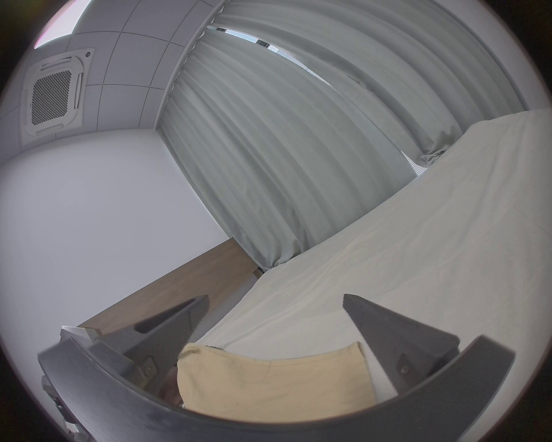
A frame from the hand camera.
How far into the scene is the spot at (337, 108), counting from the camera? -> 713mm
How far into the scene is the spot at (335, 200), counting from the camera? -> 922mm
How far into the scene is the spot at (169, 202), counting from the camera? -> 1284mm
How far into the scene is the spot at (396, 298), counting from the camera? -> 221mm
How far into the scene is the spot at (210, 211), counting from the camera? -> 1482mm
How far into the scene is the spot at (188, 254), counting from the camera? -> 1137mm
